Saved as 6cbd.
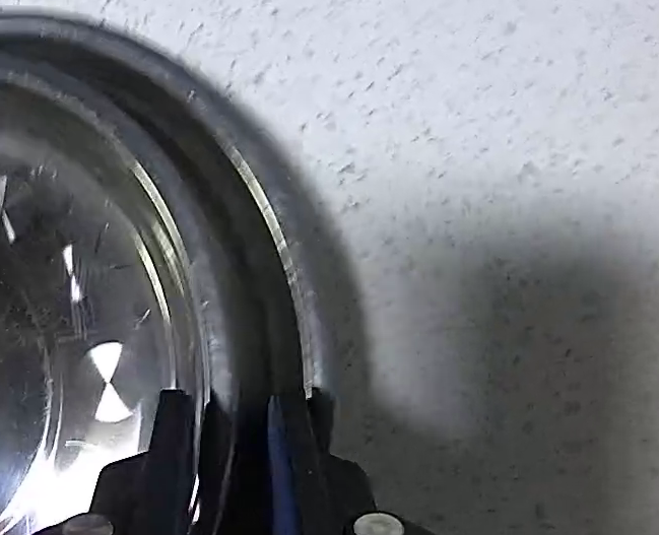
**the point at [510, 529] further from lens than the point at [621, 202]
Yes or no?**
no

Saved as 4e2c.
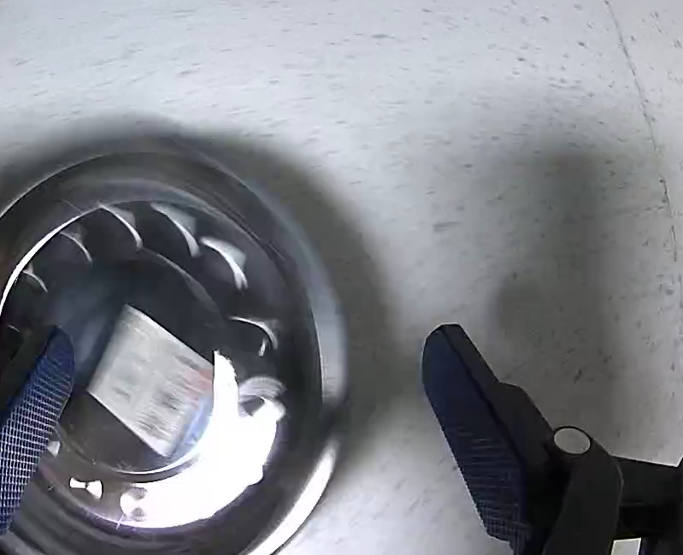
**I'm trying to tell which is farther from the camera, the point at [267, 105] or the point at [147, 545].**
the point at [267, 105]

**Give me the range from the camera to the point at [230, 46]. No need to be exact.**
22 centimetres

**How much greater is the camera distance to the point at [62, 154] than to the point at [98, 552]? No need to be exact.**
6 centimetres

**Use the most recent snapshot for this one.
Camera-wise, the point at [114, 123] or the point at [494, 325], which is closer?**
the point at [494, 325]

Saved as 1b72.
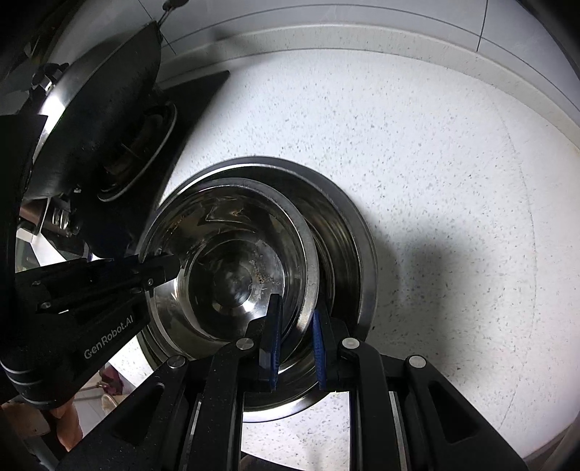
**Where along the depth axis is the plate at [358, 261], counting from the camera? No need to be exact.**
13 centimetres

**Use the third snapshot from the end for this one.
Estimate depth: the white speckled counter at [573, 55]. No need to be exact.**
18 centimetres

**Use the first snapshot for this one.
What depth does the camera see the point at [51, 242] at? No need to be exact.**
14 centimetres

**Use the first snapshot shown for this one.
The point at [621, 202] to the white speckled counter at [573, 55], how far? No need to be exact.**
5 centimetres

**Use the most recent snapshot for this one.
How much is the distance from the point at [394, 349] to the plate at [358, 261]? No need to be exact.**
7 centimetres

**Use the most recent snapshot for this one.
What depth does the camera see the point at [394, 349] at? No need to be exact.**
13 centimetres

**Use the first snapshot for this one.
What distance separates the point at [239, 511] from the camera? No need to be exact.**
12 centimetres

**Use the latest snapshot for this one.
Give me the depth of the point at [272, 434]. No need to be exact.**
12 centimetres

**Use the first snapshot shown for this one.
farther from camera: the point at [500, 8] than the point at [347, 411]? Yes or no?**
yes

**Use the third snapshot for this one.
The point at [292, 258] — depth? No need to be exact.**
13 centimetres

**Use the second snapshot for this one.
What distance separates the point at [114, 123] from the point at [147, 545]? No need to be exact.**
18 centimetres

